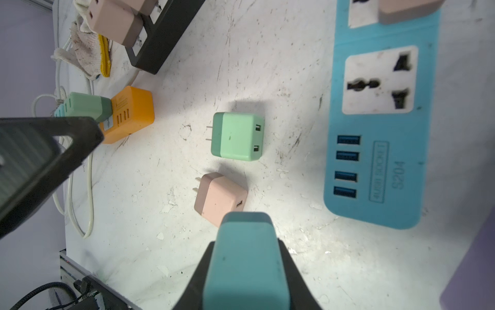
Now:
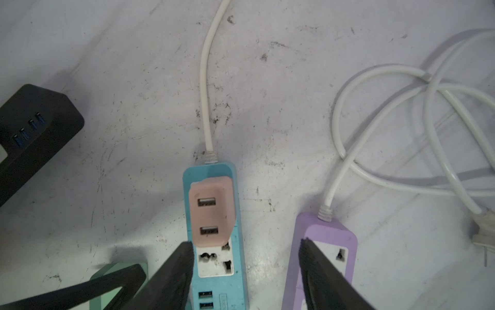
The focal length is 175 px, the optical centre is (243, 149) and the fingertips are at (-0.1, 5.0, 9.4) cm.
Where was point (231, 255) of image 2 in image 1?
[414, 79]
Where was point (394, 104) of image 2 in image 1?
out of view
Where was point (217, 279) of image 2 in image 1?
[375, 118]
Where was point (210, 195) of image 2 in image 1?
out of view
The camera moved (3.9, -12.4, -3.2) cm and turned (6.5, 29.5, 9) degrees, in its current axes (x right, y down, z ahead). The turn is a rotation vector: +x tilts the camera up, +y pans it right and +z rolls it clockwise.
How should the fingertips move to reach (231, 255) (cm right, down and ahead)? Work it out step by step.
Match in image 1: (414, 79)
Lens distortion: small
With the camera's turn undone = (414, 79) rotated by (-6.5, -29.5, -9) degrees = (279, 103)
Parallax in y = 103 - 255 = -152 px
Pixels from centre = 103 - 149 = -46 px
Depth = (focal length * move down - pixels from centre * move ahead) / parallax = (175 * (-12.4) - (-46) * (-3.2)) / (-152) = (-2170 - 147.2) / (-152) = -2317.2 / (-152) = 15.2 cm
Right of the camera ~ -1.0 cm
Down from the camera ~ 8.5 cm
From the fingertips = (right, down, depth) - fingertips = (-1.0, 8.5, 15.2) - (-0.1, 5.0, 9.4) = (-0.9, 3.5, 5.8) cm
Would the fingertips close on that exact spot? no
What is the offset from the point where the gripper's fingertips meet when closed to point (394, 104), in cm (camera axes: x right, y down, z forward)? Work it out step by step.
Match in image 1: out of view, so can't triangulate
Depth by eye ~ 18.5 cm
Right of the camera ~ 15.9 cm
Down from the camera ~ -4.5 cm
From the fingertips = (right, down, depth) - fingertips = (15.9, -4.5, 18.5) - (-0.1, 5.0, 9.4) = (16.0, -9.5, 9.1) cm
Would the fingertips close on that exact spot? no
